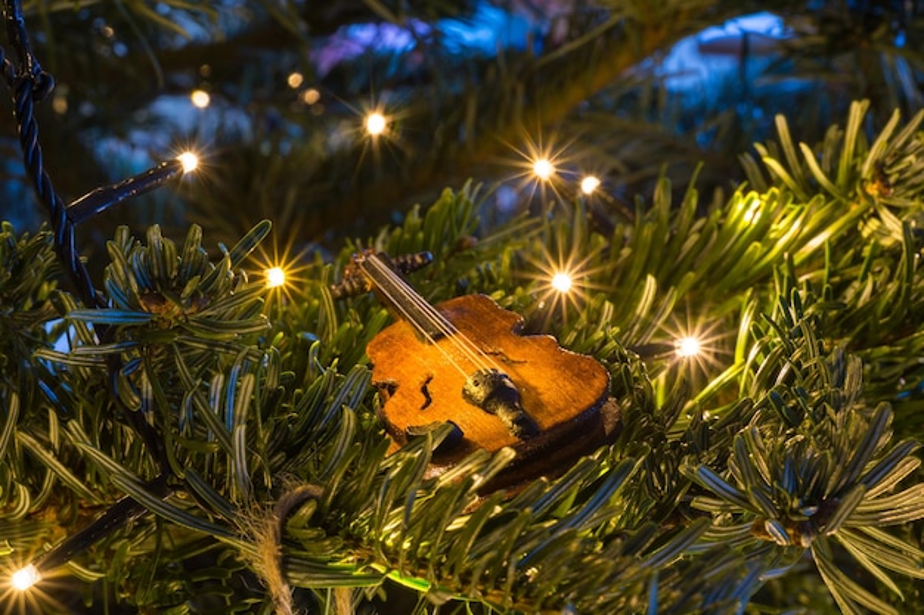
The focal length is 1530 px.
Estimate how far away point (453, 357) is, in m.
0.30
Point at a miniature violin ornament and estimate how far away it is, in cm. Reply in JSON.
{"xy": [480, 375], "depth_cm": 28.4}
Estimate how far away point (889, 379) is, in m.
0.33
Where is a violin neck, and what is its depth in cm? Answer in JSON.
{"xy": [403, 297], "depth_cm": 31.3}
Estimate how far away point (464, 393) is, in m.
0.29
